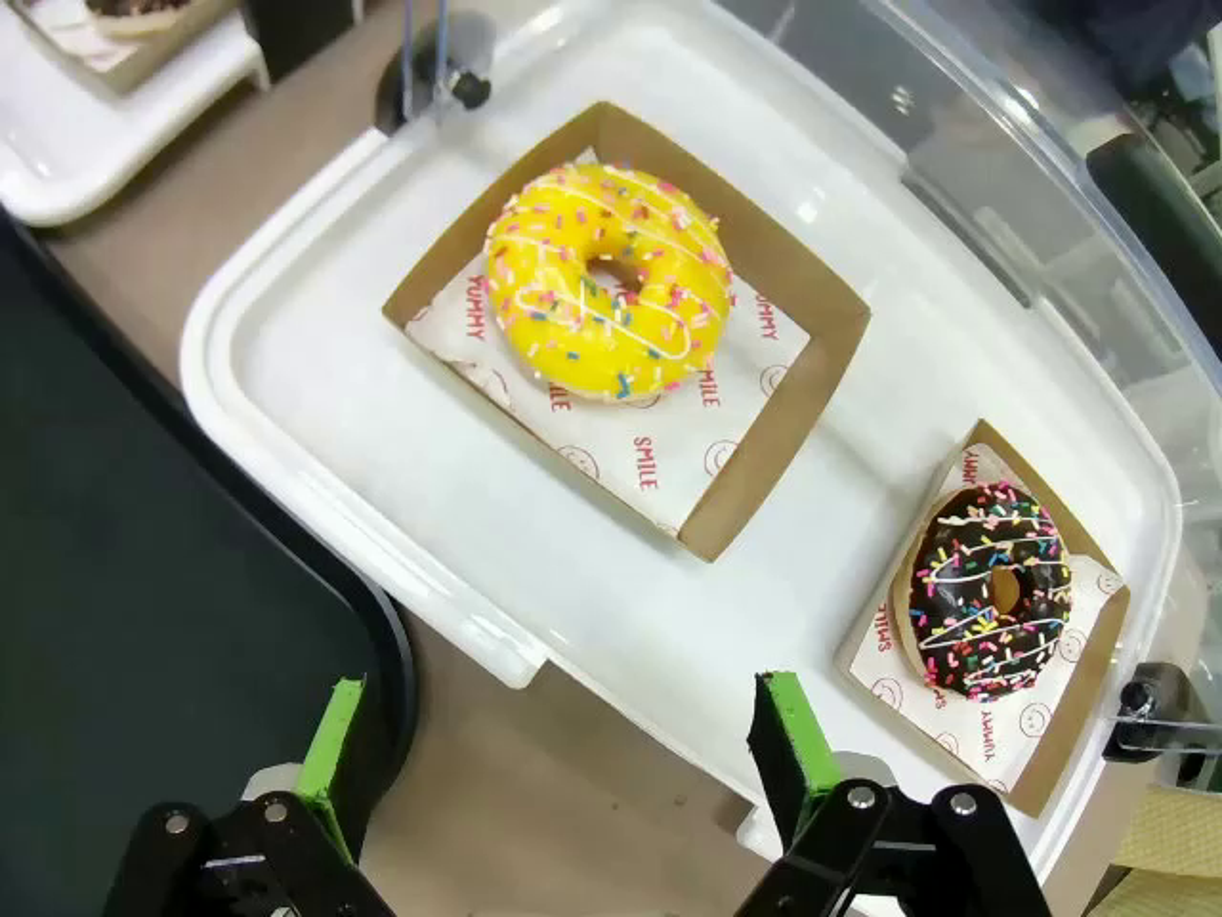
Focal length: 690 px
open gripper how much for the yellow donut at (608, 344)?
Close to 0.088 m.
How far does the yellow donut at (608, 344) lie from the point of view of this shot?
Around 0.232 m.
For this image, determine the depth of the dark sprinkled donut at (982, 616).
It's roughly 0.245 m from the lens.
